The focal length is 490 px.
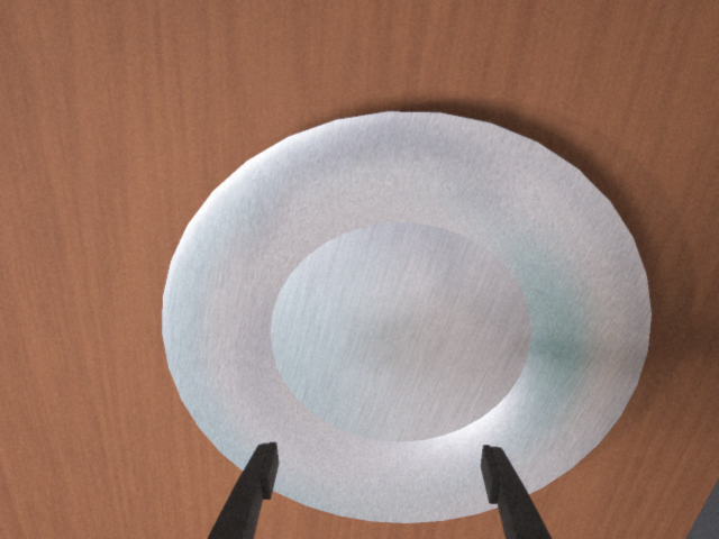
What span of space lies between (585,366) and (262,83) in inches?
6.25

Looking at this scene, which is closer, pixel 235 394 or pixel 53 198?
pixel 53 198

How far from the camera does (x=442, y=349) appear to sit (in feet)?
0.660

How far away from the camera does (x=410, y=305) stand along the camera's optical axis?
193 mm

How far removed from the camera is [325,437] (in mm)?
221

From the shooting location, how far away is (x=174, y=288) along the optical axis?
183 mm

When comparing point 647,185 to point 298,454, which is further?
point 298,454

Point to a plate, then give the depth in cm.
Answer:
(406, 313), 19.5 cm

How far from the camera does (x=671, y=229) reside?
0.588 ft

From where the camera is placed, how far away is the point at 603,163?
170 millimetres

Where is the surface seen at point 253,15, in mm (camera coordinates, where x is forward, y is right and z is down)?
(156, -33, -80)

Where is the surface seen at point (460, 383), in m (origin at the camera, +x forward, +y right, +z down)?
(0.208, 0.042, 0.048)

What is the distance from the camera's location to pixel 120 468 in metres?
0.245

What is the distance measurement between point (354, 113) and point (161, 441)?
0.582 ft

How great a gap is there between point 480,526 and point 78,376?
0.206m

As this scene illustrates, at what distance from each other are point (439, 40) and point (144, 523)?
0.270m

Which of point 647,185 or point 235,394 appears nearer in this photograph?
point 647,185

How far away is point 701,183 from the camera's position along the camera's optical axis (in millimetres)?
172
